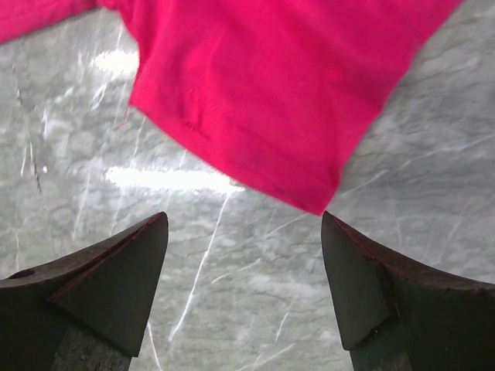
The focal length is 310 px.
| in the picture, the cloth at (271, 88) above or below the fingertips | Above |
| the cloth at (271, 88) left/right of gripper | Right |
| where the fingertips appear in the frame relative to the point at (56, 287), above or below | Above |
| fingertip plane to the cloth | 0.08 m |
